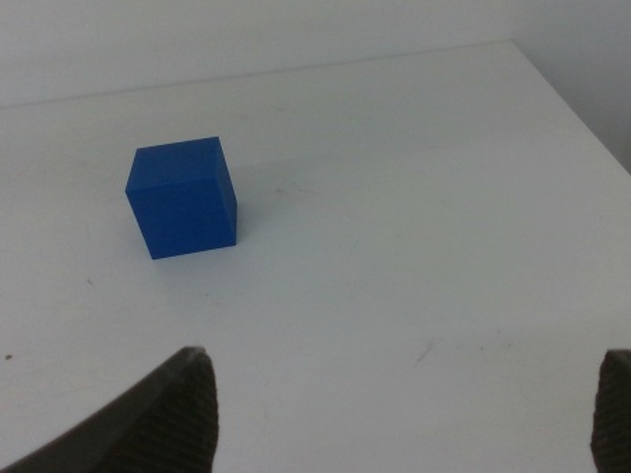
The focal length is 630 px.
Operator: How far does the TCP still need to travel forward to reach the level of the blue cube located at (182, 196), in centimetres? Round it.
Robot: around 24 centimetres
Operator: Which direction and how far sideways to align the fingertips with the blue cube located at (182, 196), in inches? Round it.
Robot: left: 5 inches
